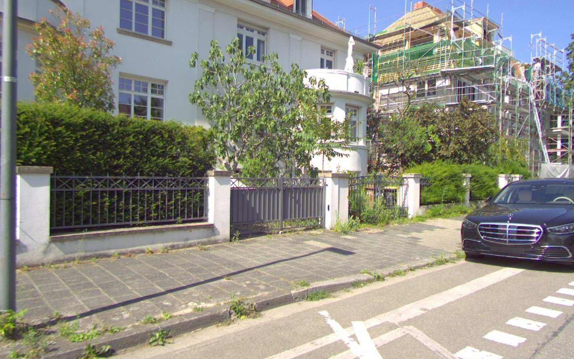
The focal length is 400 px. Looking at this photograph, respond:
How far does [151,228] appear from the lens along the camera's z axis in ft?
22.5

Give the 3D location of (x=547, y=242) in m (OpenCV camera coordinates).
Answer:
(4.13, 0.96, 6.58)

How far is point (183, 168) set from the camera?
7.47 metres

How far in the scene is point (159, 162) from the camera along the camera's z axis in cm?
723

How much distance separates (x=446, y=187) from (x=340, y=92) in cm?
660

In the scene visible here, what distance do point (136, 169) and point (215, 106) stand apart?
6279 mm

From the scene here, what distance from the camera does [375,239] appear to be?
9.02 m

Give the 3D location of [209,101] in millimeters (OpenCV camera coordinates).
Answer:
(-2922, -2808, 14973)

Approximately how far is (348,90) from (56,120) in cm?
1400

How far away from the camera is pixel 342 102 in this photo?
18509 millimetres

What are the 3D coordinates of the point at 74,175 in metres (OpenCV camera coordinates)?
(-3.37, -0.06, 6.26)

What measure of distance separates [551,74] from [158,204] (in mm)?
38219

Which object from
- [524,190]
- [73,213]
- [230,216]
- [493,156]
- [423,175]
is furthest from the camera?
[493,156]

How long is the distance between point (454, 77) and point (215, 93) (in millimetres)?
17861

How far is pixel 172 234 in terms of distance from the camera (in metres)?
7.18

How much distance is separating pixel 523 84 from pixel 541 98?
7758 mm

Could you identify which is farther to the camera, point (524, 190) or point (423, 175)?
point (423, 175)

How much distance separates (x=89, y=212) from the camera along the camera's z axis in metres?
6.62

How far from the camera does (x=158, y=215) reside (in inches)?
287

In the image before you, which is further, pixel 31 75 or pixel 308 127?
pixel 308 127

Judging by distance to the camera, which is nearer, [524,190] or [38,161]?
[38,161]

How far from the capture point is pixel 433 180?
13.8 metres

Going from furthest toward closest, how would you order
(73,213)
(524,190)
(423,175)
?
(423,175) > (524,190) > (73,213)
